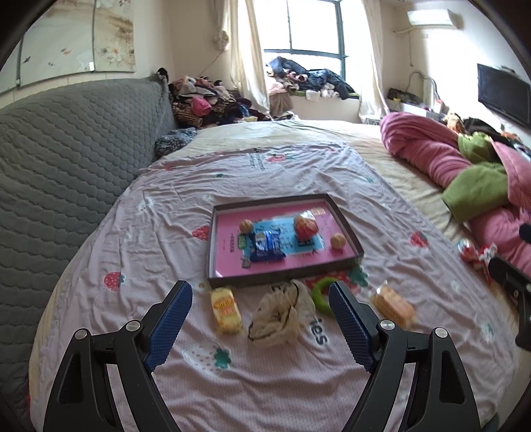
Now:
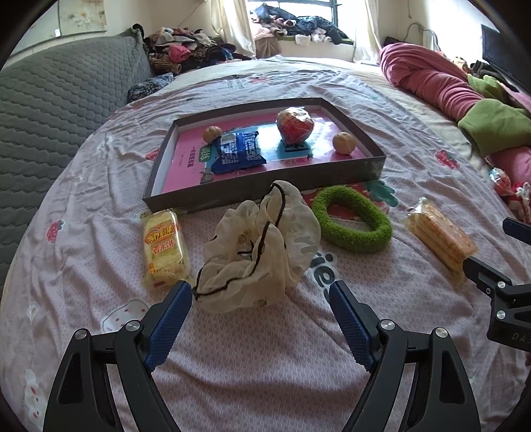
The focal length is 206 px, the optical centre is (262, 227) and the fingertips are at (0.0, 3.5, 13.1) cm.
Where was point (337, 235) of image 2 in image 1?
[325, 309]
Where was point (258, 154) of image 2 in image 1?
[281, 251]
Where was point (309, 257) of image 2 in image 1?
[309, 319]
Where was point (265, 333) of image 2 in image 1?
[286, 357]
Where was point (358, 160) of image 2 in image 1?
[345, 258]
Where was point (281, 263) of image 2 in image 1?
[295, 324]
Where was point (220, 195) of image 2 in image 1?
[257, 279]
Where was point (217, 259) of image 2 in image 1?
[260, 320]
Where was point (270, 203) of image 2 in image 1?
[290, 292]
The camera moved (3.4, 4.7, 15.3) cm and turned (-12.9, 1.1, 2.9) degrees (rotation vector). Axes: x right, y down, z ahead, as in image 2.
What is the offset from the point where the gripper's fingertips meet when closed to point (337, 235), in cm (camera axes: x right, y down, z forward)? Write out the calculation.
Match in image 1: (325, 309)
Lens distortion: too large to triangulate
Depth ≈ 16.6 cm
Right of the camera ≈ 6.4 cm
Down from the camera ≈ 0.6 cm
From the fingertips = (right, down, depth) − fingertips = (6.4, 0.6, 16.6) − (0.0, 3.5, 13.1) = (6.4, -2.9, 3.5) cm
If I closed now, would that point be between the fingertips? no
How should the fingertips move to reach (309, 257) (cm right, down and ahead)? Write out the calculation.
Match in image 1: (309, 319)
Lens distortion: too large to triangulate
Depth ≈ 13.9 cm
Right of the camera = (x − centre x) × depth / focal length = (309 − 262) × 13.9 / 206 = 3.2 cm
Down from the camera = (y − centre y) × depth / focal length = (257 − 227) × 13.9 / 206 = 2.0 cm
From the fingertips = (right, down, depth) − fingertips = (3.2, 2.0, 13.9) − (0.0, 3.5, 13.1) = (3.2, -1.5, 0.8) cm
If I closed now, would that point be between the fingertips? maybe
